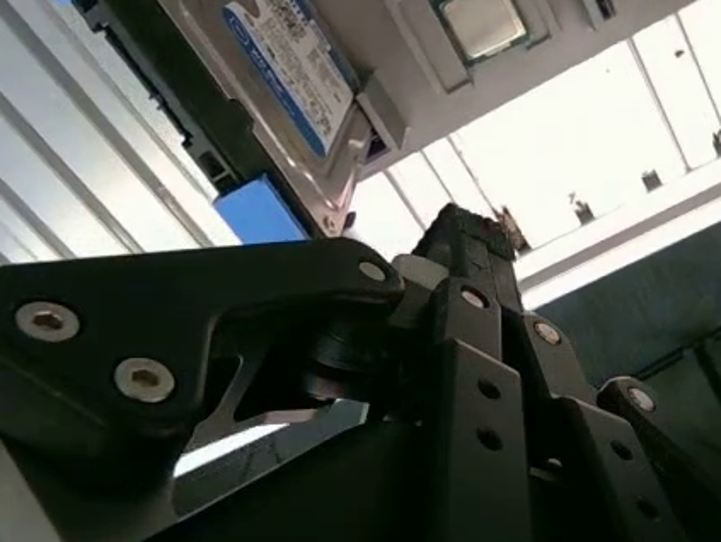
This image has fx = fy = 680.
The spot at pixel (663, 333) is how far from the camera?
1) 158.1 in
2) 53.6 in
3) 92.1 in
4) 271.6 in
2) 53.6 in

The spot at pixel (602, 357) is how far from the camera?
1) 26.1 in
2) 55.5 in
2) 55.5 in

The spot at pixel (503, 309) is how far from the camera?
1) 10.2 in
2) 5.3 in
2) 5.3 in

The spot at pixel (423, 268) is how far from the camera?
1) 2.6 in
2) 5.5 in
2) 5.5 in

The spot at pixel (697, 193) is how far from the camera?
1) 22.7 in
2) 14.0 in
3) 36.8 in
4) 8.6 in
2) 14.0 in

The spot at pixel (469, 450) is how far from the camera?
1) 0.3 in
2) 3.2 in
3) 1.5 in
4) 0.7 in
2) 3.2 in

